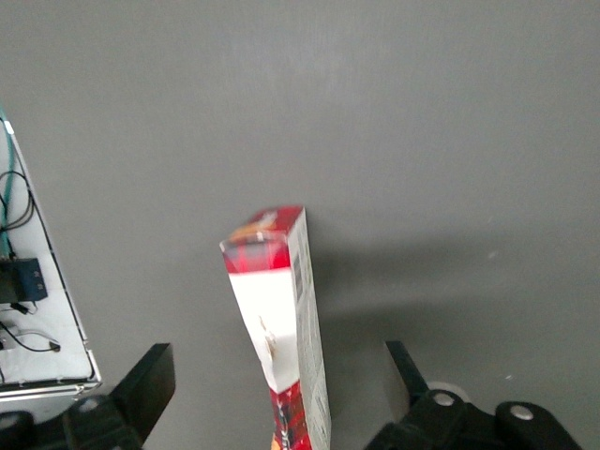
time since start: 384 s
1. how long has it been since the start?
it's been 384 seconds.
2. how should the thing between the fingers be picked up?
grip it gently by its two long sides so the thin cardboard doesn't get crushed.
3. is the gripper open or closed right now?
it's open, with a wide gap between the two fingers.
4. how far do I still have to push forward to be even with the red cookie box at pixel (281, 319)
Around 2.0 in
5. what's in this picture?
a tall red and white cardboard box stands on a plain grey surface between two black gripper fingers, with a pale panel holding wires and a dark module at the left edge.
